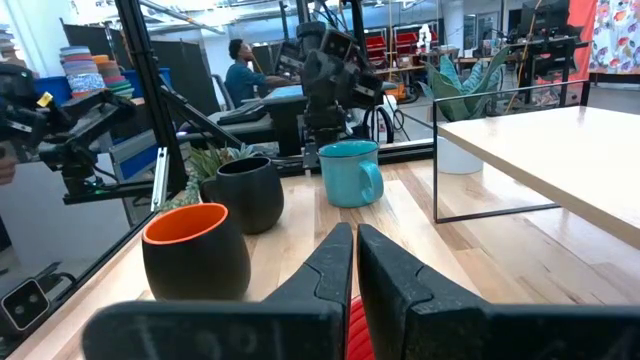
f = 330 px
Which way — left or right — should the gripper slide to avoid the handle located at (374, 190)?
Left
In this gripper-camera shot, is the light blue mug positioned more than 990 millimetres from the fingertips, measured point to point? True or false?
False
